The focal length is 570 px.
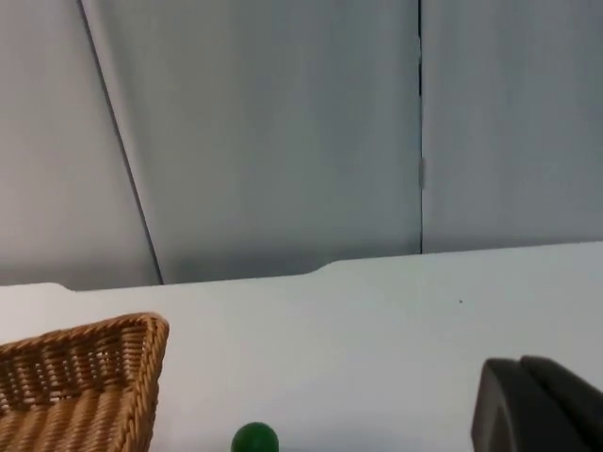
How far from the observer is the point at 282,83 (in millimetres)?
752

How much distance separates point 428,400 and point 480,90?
403 mm

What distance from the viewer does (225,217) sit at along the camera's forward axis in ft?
2.83

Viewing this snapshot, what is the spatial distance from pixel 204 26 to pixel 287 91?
0.13 metres

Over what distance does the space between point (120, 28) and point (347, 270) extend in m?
0.43

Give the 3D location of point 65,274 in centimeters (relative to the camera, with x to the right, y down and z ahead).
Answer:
(-37.8, 5.2, 93.0)

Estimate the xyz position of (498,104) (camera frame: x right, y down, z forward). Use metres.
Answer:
(0.259, -0.181, 0.755)

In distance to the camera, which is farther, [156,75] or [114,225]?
[114,225]

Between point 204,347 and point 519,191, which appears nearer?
point 204,347

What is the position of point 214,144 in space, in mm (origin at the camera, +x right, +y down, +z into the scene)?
(-120, -137, 801)

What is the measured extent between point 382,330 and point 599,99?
0.41 m

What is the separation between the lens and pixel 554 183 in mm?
809

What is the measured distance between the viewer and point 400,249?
0.88 m

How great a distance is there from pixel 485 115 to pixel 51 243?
0.67 metres

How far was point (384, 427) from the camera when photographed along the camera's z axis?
1.863 feet

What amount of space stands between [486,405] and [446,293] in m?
0.65

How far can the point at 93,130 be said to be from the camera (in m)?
0.80

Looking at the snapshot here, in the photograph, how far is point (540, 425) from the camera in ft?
0.30

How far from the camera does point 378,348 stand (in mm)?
668

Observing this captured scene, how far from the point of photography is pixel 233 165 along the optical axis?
81.6cm

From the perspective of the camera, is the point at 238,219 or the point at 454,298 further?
the point at 238,219
